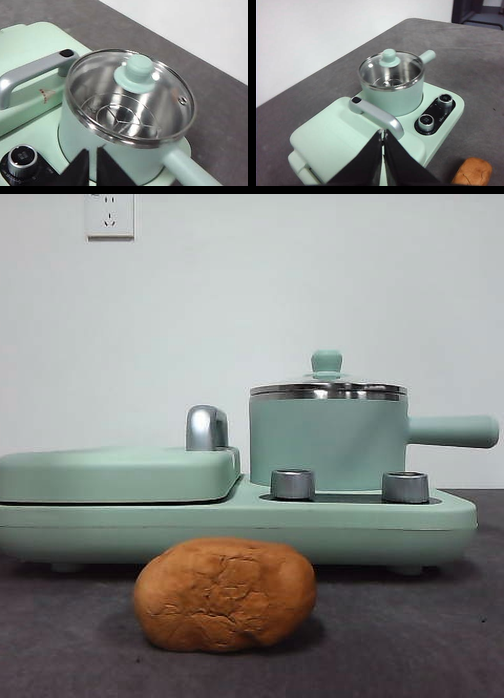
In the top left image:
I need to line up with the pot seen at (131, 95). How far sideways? Right 47 millimeters
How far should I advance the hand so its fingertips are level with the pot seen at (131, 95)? ~214 millimeters
